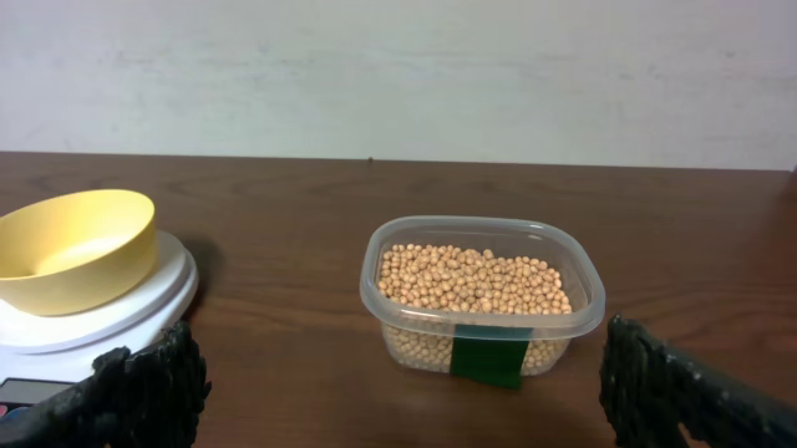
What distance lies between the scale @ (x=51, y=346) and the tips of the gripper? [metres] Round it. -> about 0.30 metres
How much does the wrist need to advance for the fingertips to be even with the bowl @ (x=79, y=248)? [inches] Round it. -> about 9 inches
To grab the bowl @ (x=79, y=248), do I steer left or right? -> left
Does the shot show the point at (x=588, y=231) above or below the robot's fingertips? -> above
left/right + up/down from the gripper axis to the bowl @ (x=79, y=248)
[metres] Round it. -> left 0.27 metres and down 0.09 metres
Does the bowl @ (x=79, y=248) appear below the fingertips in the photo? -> no
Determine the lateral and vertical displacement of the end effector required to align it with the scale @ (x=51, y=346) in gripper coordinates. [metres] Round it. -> left 0.23 metres and down 0.12 metres
